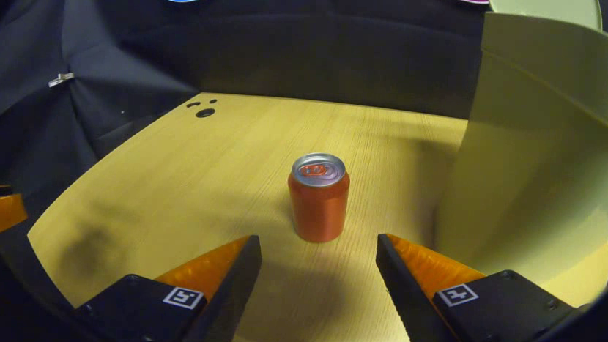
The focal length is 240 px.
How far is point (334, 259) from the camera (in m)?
0.251
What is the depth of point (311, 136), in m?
0.491
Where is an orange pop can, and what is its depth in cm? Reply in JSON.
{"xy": [320, 180], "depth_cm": 21.8}
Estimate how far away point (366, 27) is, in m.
0.409
